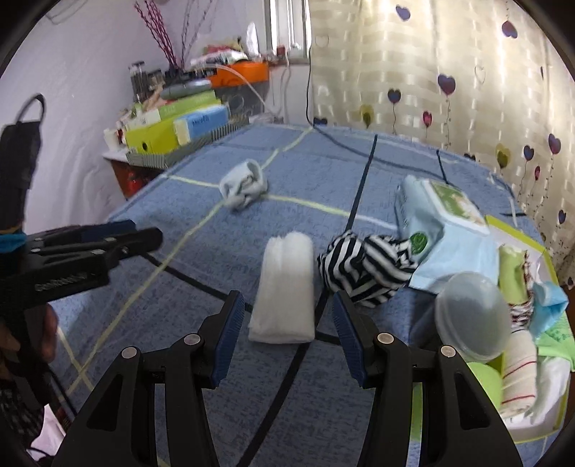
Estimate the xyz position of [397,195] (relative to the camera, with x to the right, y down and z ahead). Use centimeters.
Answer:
(14.8, -6.0, 26.3)

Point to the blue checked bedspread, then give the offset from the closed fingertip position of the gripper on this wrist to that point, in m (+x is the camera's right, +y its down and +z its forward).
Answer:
(201, 287), offset (-0.080, 0.008, 0.065)

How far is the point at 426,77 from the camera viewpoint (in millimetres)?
390

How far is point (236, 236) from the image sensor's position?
0.798 ft

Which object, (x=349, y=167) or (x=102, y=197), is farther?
(x=102, y=197)

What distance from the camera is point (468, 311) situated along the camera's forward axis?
103mm

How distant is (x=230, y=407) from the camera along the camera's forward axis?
0.388 ft

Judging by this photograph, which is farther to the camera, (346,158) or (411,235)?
(346,158)

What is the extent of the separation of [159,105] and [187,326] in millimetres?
919

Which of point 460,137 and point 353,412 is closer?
point 353,412

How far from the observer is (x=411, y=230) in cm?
19.9

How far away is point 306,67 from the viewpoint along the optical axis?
0.588 meters

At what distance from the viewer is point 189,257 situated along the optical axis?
223mm

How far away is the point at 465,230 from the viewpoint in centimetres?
14.3

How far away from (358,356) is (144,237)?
0.156 metres

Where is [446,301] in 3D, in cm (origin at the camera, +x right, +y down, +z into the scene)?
(10.2, 3.8, 11.0)

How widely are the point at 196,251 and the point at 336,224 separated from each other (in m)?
0.161

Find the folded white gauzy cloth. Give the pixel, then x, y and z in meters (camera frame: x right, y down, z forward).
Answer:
[284, 287], at (-0.001, 0.037, 0.171)

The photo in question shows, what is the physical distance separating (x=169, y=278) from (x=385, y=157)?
434 mm

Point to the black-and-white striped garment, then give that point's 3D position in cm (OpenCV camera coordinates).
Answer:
(363,266), at (6.0, 2.0, 16.5)
